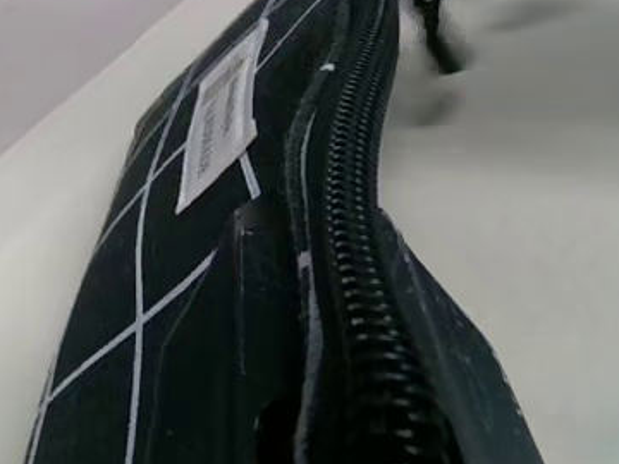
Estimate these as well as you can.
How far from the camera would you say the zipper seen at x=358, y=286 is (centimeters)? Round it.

7cm.

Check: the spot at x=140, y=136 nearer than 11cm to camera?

No.

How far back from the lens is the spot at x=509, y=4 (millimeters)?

272mm.

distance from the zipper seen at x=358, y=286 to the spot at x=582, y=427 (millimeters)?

84mm.

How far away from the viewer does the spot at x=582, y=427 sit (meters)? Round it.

0.13m.

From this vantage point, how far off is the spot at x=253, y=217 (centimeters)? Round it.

9cm.

